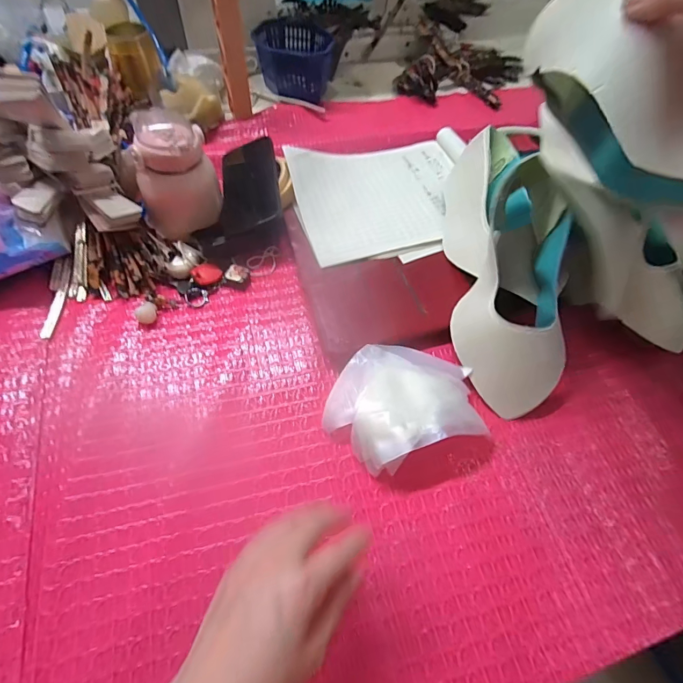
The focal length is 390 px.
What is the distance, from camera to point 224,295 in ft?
1.568

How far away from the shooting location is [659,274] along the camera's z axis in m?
0.437

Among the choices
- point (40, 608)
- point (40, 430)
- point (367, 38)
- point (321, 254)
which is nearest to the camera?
point (40, 608)

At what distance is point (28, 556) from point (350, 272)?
0.412 metres

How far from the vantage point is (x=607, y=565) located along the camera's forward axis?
34.3 cm

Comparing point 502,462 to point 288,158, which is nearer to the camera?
point 502,462

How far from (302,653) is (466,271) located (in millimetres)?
416

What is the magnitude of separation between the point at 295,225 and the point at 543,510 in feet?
1.406

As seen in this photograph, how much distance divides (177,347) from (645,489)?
0.498m

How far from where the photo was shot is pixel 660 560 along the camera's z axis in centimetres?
34.9

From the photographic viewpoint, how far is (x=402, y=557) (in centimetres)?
33.6

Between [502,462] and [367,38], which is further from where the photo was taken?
[367,38]

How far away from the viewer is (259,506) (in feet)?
1.148

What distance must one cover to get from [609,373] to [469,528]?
243 mm

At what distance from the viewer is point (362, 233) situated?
1.697 ft

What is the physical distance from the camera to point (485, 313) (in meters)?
0.416

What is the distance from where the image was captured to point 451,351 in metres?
0.438

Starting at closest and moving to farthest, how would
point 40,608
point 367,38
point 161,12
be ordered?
1. point 40,608
2. point 161,12
3. point 367,38

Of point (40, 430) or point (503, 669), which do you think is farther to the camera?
point (40, 430)

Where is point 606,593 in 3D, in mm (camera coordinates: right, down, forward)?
(224, 213, 331)

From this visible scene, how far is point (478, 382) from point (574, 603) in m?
0.203

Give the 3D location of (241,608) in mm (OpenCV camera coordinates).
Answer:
(-53, 141, 203)

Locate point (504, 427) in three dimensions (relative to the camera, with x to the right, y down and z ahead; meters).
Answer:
(0.166, 0.088, 0.401)
